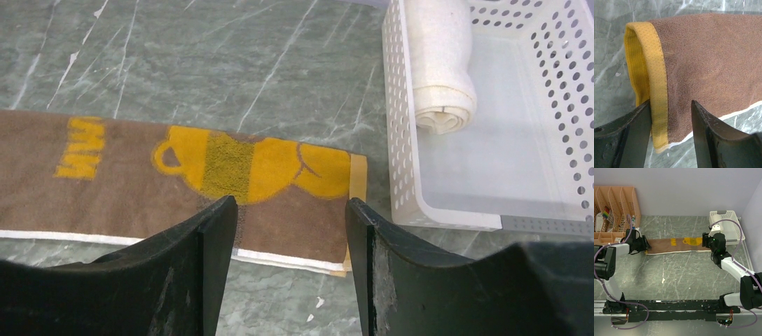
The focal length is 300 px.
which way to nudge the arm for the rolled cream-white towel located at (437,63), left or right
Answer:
right
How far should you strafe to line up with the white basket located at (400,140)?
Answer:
right by 3.9 inches
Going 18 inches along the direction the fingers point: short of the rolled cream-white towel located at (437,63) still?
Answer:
no
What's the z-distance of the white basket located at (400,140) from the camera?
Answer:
roughly 11.4 inches
